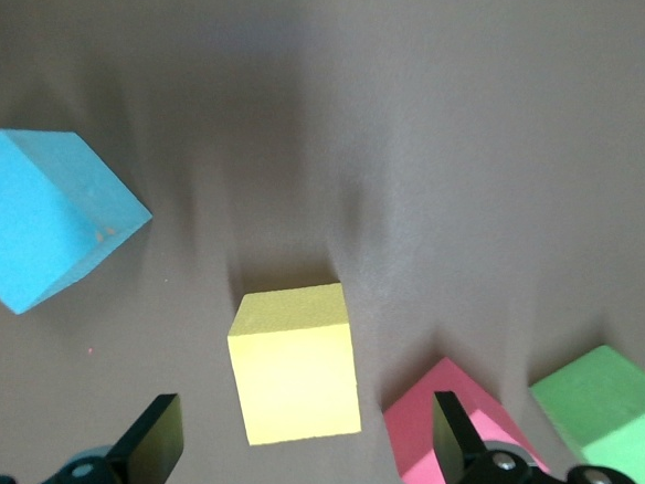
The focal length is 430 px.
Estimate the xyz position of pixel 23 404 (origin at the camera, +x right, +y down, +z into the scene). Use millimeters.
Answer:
(-189, 103, 274)

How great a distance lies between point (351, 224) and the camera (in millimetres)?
254

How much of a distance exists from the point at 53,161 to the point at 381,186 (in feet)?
0.54

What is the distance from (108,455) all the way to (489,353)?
234 mm

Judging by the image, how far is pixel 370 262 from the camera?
0.851 feet

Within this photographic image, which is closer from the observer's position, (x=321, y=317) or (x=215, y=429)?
(x=321, y=317)

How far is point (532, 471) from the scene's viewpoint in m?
0.10

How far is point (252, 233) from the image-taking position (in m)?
0.25

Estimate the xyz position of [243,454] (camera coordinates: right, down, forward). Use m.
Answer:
(-0.053, 0.144, 0.288)

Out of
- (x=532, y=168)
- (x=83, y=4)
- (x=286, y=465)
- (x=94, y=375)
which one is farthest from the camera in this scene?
(x=286, y=465)

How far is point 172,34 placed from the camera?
0.23 meters

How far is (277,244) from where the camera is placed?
25.5 centimetres

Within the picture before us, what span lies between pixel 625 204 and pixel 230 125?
243 millimetres

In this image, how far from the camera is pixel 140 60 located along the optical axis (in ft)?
0.75

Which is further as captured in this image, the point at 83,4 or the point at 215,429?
the point at 215,429

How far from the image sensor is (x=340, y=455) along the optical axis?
0.954ft

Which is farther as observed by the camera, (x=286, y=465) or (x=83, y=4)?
(x=286, y=465)

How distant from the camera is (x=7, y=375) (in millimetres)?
269

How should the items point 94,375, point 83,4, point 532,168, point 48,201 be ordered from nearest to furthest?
point 48,201 → point 83,4 → point 532,168 → point 94,375

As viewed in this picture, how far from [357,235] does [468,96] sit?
0.332ft

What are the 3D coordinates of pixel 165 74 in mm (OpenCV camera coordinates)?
(-84, -90, 230)

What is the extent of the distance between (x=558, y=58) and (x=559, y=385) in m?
0.20

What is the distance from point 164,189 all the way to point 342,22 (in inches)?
5.29
